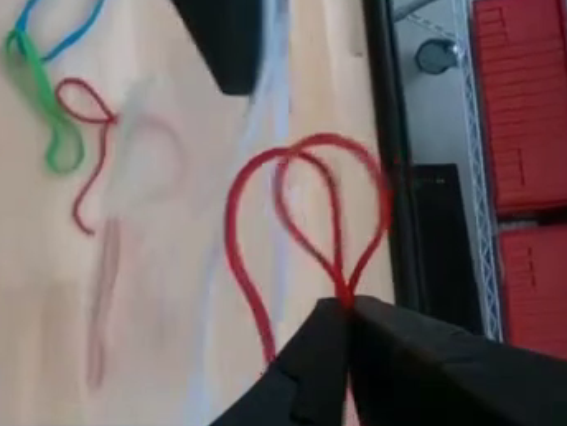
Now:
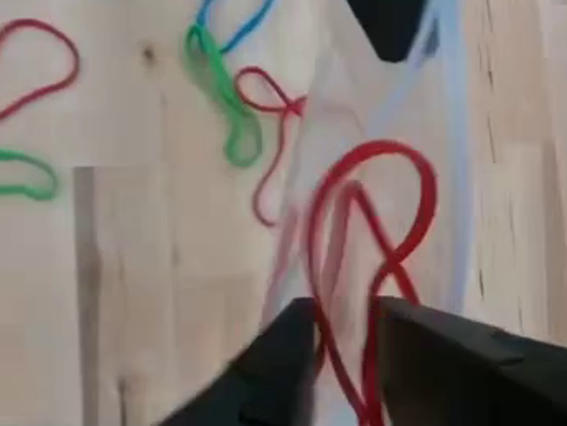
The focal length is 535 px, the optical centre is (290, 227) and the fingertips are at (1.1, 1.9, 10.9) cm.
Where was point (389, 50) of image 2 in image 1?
[230, 85]
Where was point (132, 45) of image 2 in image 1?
out of view
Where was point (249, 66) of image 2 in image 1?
[72, 77]
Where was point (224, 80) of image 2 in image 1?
[46, 88]
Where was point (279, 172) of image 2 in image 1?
[100, 181]
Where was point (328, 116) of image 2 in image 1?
[150, 132]
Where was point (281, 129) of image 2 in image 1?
[102, 140]
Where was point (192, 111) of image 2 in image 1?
[10, 116]
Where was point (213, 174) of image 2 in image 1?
[32, 180]
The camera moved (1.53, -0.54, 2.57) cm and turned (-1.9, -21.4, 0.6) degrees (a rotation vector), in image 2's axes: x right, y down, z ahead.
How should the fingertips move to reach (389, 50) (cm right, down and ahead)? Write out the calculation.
Match in image 1: (230, 85)
Lens distortion: small
Corrected for the turn = (230, 85) rotated by (1.9, 21.4, -0.6) degrees = (432, 61)
Shift in x = 432 - 389 = 43 px
Pixels from centre = 432 - 290 = 142 px
Depth = (focal length * move right - pixels from centre * move ahead) / shift = (535 * 1.53 - 142 * 2.57) / 43 = (818.55 - 364.94) / 43 = 453.61 / 43 = 10.5 cm
Right of the camera = (x - centre x) * depth / focal length = (389 - 290) * 10.5 / 535 = 1.9 cm
Down from the camera = (y - centre y) * depth / focal length = (50 - 227) * 10.5 / 535 = -3.5 cm
Offset = (right, down, depth) - fingertips = (1.9, -3.5, 10.5) - (1.1, 1.9, 10.9) = (0.8, -5.4, -0.4) cm
Between the fingers? no
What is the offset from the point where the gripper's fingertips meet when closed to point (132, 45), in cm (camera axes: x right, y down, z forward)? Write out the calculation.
Match in image 1: out of view, so can't triangulate
Estimated depth ≈ 26.9 cm
Right of the camera = (x - centre x) * depth / focal length = (132 - 290) * 26.9 / 535 = -7.9 cm
Down from the camera = (y - centre y) * depth / focal length = (45 - 227) * 26.9 / 535 = -9.2 cm
Offset = (right, down, depth) - fingertips = (-7.9, -9.2, 26.9) - (1.1, 1.9, 10.9) = (-9.0, -11.1, 16.0) cm
Between the fingers? no
